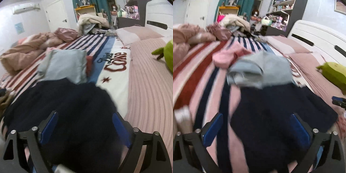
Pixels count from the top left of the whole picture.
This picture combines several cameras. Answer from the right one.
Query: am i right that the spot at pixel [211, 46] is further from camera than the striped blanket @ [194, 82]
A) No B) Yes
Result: B
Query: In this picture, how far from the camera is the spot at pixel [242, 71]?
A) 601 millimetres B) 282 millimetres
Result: B
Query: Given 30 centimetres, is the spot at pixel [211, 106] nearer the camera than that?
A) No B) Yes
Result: B
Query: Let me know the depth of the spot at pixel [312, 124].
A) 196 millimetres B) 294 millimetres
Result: A
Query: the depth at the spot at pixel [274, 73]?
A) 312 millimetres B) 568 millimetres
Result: A
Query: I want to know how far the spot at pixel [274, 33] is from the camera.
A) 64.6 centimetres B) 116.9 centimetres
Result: B
